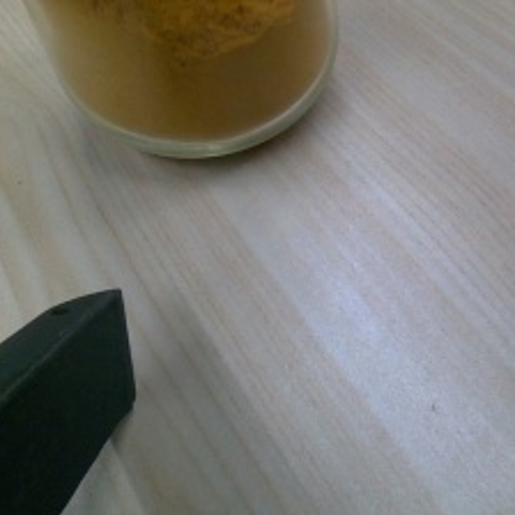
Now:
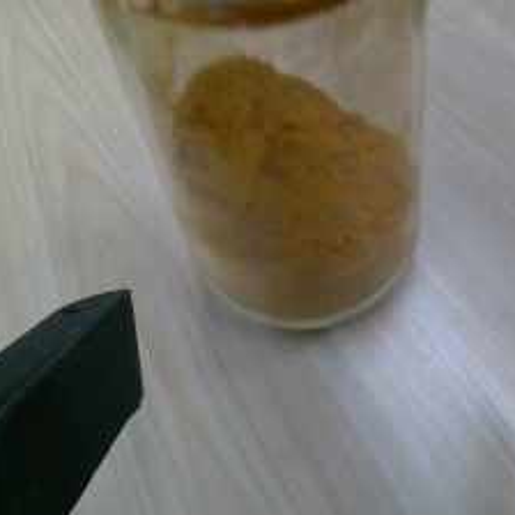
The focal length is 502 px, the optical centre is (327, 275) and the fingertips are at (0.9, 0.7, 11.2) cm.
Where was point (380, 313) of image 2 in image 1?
[296, 147]
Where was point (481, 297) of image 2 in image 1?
[418, 130]
